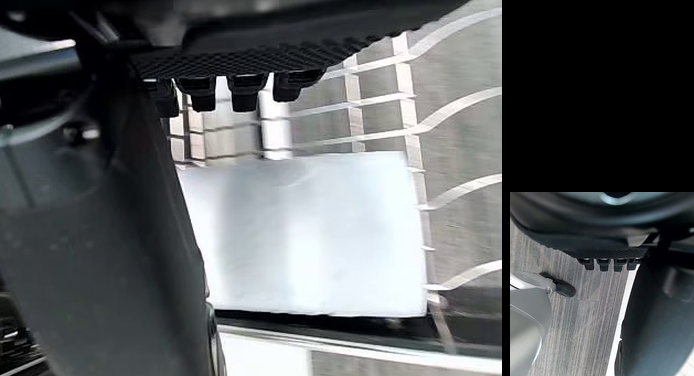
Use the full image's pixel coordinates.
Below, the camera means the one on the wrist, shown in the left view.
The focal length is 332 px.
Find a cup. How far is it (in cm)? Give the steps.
Position in the image: (308, 234)
Edges: (296, 156), (309, 315)
Span in pixels = √((309 - 296)² + (315 - 156)²) = 160 px
True span ≈ 7.3 cm
Depth = focal length × true span / span in pixels = 332 × 7.3 / 160 = 15.1 cm
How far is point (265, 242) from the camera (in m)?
0.16
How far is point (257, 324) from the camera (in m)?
0.16
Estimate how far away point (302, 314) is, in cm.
15.2
